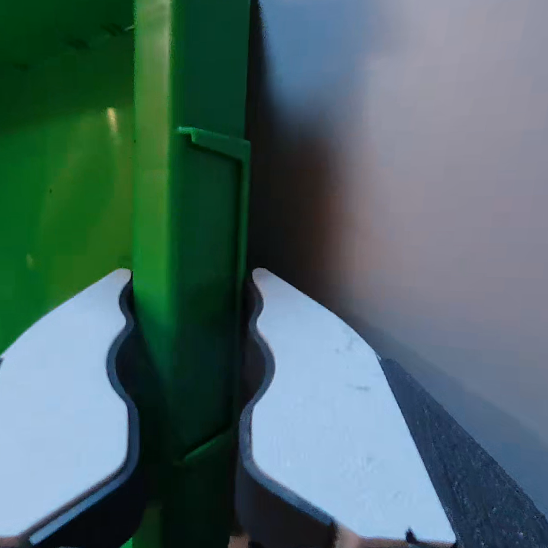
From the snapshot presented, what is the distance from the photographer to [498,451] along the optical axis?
0.120m

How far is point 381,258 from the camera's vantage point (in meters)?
0.133

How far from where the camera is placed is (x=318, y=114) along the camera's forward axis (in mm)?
141

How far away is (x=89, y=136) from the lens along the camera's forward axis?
7.37 inches

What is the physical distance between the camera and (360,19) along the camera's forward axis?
13.5cm

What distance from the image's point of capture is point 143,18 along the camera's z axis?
102 mm

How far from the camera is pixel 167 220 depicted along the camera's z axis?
102 millimetres

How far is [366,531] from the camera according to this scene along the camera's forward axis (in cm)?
6.4
